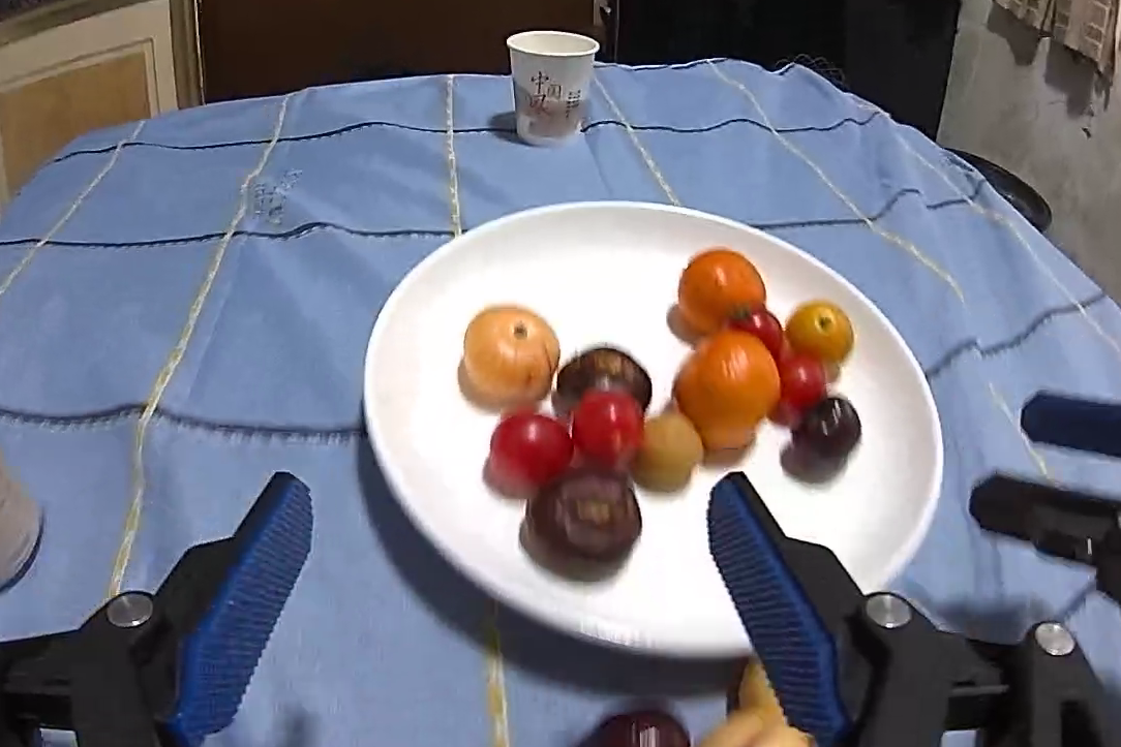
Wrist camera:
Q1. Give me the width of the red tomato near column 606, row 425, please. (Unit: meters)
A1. Approx. 0.027 m.

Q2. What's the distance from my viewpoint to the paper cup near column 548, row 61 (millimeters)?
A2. Approx. 451 mm.

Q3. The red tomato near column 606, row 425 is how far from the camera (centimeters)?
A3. Approx. 22.7 cm.

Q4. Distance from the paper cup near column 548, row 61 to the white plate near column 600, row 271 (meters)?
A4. Approx. 0.200 m.

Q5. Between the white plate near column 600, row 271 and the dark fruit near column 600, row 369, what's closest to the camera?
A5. The dark fruit.

